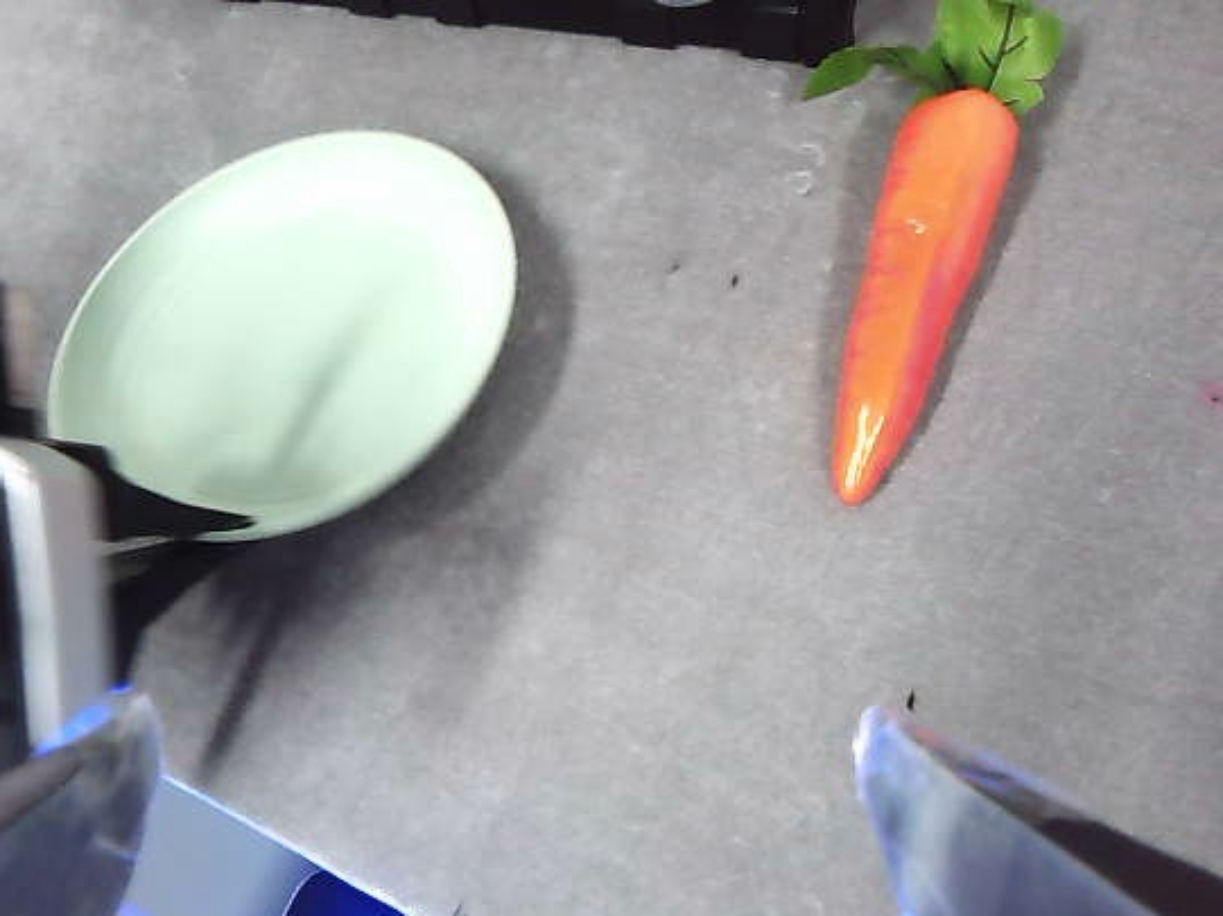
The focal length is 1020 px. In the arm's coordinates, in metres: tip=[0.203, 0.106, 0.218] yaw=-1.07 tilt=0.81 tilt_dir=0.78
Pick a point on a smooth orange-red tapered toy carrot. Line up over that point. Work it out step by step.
Smooth orange-red tapered toy carrot: pixel (993, 46)
Where the gripper would land: (697, 874)
Gap right in the picture ≈ 0.120 m
Gap up in the picture ≈ 0.258 m
Picture right, in the arm's axes = (cos(yaw), sin(yaw)) = (cos(-1.07), sin(-1.07)) = (0.480, -0.877)
Picture up, in the arm's axes = (-sin(yaw), cos(yaw)) = (0.877, 0.480)
Move = gap right × picture right + gap up × picture up = 0.120 × (0.480, -0.877) + 0.258 × (0.877, 0.480) = (0.284, 0.019) m
Goal = tip + move = (0.203, 0.106) + (0.284, 0.019) = (0.487, 0.125) m
Length of the move = √(0.284² + 0.019²) = 0.285 m
Already lined up (within 0.02 m)? 0.285 ≥ 0.02, so no
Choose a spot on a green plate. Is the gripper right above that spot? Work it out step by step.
Green plate: pixel (290, 333)
Where the gripper would land: (697, 874)
Gap right in the picture ≈ -0.158 m
Gap up in the picture ≈ 0.222 m
Picture right, in the arm's axes = (cos(yaw), sin(yaw)) = (cos(-1.07), sin(-1.07)) = (0.480, -0.877)
Picture up, in the arm's axes = (-sin(yaw), cos(yaw)) = (0.877, 0.480)
Move = gap right × picture right + gap up × picture up = -0.158 × (0.480, -0.877) + 0.222 × (0.877, 0.480) = (0.119, 0.245) m
Goal = tip + move = (0.203, 0.106) + (0.119, 0.245) = (0.322, 0.351) m
Length of the move = √(0.119² + 0.245²) = 0.272 m
Lined up (within 0.02 m)? 0.272 ≥ 0.02, so no
